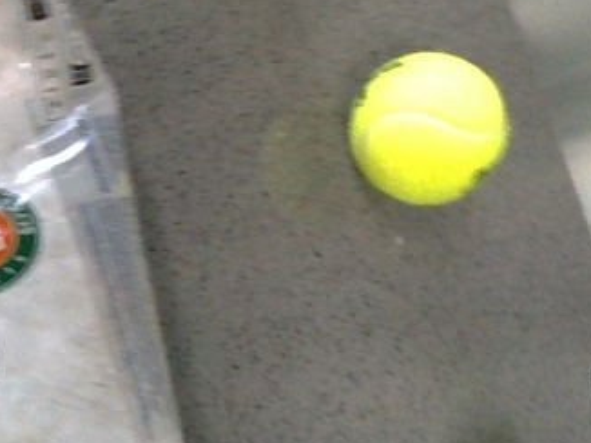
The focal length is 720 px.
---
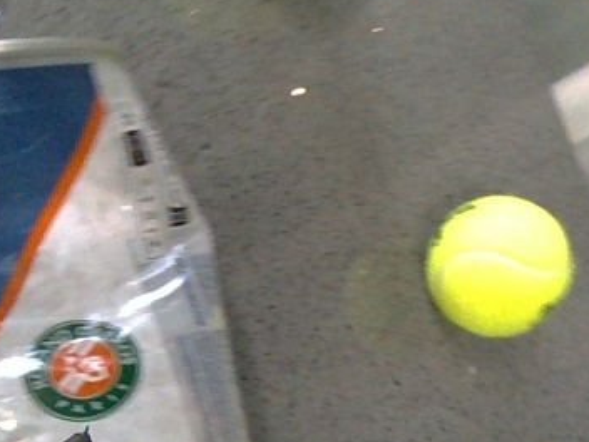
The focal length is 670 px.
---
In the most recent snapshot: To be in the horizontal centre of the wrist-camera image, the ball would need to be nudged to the left.
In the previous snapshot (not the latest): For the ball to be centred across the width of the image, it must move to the left.
